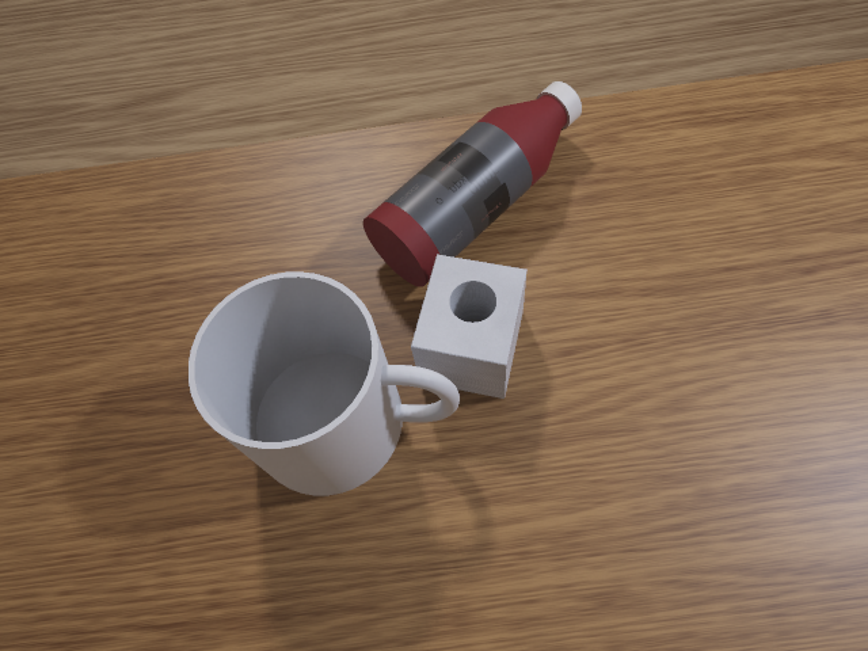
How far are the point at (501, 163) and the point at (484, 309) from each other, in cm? 9 centimetres
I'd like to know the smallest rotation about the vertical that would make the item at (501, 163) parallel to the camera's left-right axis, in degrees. 46°
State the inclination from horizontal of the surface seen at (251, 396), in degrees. 90°
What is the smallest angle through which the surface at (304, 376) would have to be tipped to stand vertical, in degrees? 90°
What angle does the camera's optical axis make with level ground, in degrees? 63°
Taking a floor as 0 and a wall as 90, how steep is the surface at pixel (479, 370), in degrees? 90°
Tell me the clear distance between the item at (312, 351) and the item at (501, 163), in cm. 5 centimetres
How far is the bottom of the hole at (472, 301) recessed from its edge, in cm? 5 centimetres
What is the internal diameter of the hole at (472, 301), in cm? 3 centimetres
